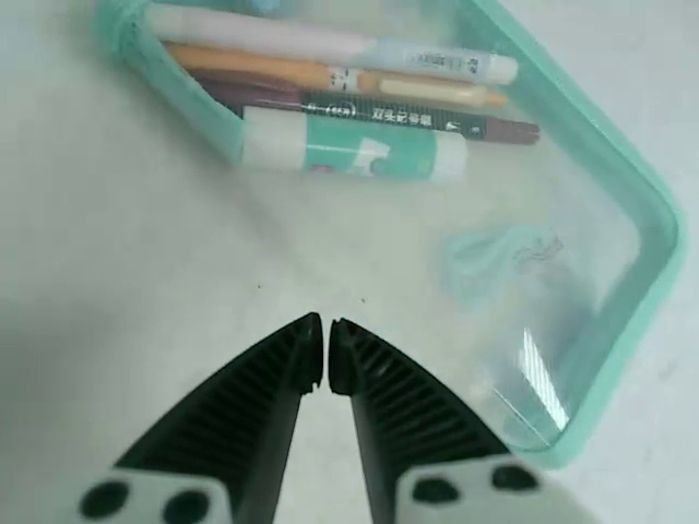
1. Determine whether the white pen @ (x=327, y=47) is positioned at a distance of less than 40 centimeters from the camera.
yes
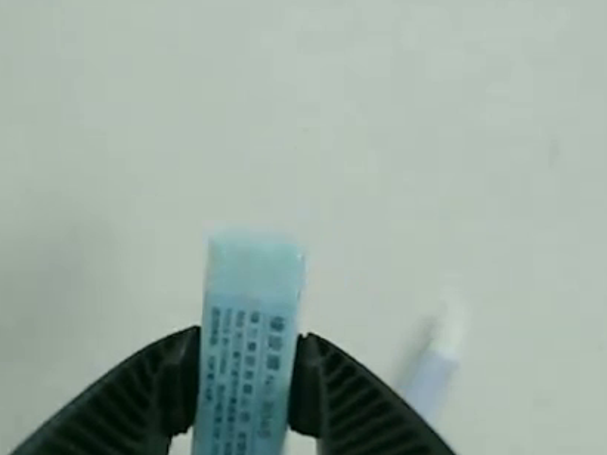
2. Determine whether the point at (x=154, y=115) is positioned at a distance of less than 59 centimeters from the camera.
yes
